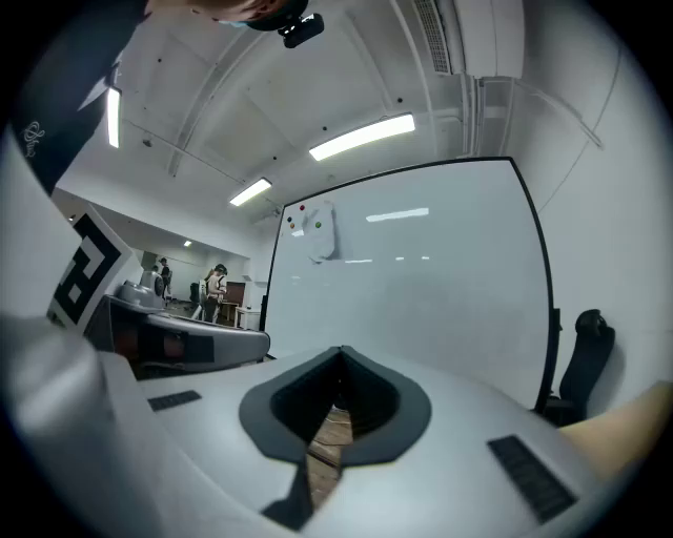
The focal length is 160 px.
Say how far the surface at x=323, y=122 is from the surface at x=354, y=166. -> 0.84 metres
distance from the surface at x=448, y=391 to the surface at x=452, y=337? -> 0.17 metres
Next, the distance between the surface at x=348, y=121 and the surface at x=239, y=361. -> 2.50 metres
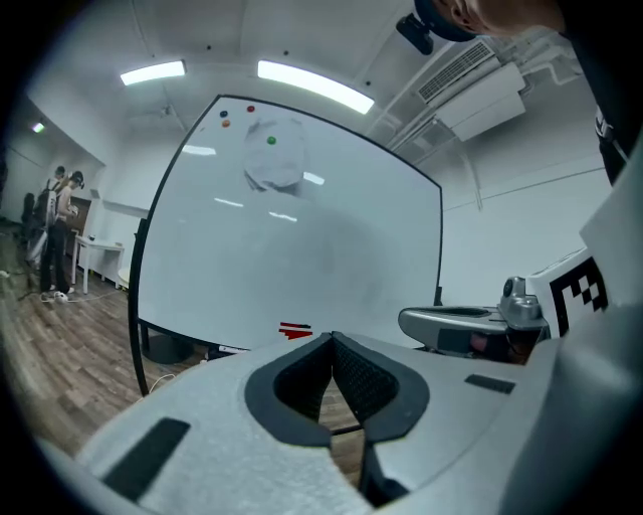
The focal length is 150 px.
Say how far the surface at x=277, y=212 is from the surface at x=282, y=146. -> 0.24 metres
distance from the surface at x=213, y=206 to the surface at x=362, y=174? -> 0.54 metres
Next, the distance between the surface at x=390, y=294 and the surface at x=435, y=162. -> 2.27 metres
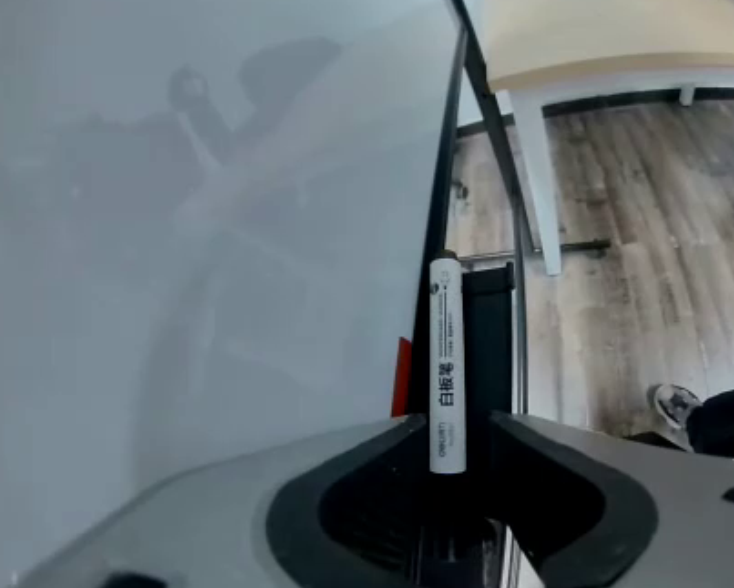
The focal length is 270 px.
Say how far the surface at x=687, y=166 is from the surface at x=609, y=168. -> 0.41 metres
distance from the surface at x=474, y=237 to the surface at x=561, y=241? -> 0.41 metres
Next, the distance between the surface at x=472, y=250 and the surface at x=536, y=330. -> 0.48 metres
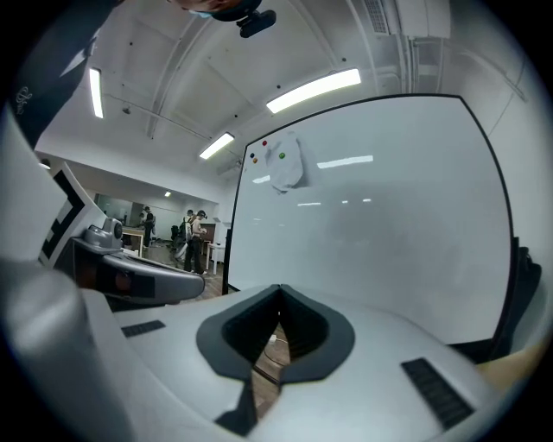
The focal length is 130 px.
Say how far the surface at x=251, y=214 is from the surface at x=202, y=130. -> 3.09 metres
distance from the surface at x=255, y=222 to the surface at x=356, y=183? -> 0.46 metres
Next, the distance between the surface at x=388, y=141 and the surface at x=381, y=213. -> 0.26 metres
